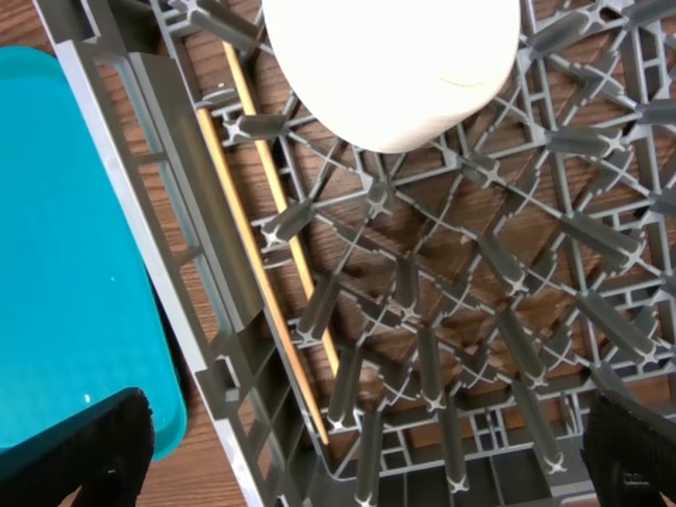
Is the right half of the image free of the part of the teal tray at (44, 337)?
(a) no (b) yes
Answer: b
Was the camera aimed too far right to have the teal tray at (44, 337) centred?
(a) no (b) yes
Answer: b
